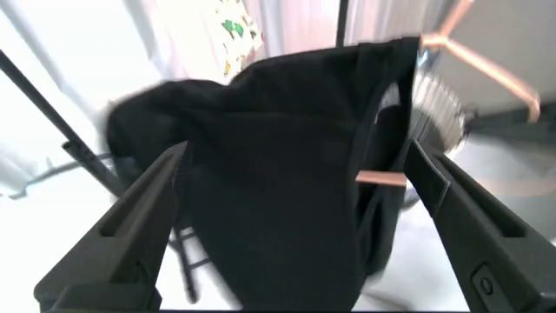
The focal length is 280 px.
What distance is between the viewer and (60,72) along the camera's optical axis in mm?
1194

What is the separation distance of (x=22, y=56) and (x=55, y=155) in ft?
1.892

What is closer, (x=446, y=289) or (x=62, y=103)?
(x=446, y=289)

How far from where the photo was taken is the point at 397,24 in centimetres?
174.8

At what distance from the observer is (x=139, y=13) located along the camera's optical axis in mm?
1165

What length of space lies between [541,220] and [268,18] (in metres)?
1.495

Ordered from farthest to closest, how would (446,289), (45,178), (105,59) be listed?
(45,178) → (105,59) → (446,289)

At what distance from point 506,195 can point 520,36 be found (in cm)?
69.8

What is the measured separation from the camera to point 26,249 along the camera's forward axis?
4.182ft

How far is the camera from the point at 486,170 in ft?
4.397

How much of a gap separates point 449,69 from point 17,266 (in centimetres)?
233.9

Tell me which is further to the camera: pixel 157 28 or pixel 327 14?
pixel 327 14

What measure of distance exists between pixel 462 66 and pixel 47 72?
1979 millimetres

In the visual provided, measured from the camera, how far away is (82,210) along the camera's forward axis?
4.536ft

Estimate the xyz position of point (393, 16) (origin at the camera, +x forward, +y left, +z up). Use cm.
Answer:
(168.8, -70.7, 85.6)

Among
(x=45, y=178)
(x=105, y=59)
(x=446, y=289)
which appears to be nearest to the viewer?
(x=446, y=289)

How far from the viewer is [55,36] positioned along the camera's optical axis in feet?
3.612

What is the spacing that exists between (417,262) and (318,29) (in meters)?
1.265

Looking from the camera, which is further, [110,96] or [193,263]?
[110,96]

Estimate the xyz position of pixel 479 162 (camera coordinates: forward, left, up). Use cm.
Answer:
(137.3, -99.2, -1.6)

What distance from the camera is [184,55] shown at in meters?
1.411

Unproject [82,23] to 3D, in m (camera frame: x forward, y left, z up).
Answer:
(1.107, 0.775, 0.541)

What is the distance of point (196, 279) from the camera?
1.145m
